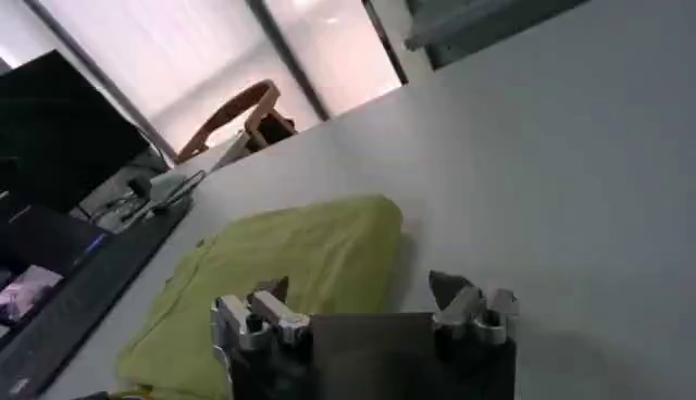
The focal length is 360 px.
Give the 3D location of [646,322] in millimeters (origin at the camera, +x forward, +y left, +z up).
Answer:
(152, -125, -49)

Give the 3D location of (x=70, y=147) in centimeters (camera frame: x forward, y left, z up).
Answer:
(94.5, 74.9, 15.8)

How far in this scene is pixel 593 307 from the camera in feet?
0.549

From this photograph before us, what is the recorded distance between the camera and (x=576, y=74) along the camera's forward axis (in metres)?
0.319

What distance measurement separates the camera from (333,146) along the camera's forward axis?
0.507 m

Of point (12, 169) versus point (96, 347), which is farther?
point (12, 169)

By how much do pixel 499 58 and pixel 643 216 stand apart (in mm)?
309

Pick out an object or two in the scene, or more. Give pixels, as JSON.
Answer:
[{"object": "shirt", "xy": [291, 260]}]

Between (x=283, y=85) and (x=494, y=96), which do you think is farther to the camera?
(x=283, y=85)

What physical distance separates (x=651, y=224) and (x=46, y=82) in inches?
49.09

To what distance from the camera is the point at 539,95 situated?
1.069 ft

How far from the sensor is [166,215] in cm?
66.6

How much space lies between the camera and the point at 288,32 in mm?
1698

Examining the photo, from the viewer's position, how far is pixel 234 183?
627 millimetres

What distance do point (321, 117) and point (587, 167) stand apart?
1.795 m

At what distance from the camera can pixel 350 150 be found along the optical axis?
465 mm

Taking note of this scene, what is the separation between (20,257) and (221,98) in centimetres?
159.9

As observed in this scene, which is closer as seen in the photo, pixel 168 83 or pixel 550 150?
pixel 550 150
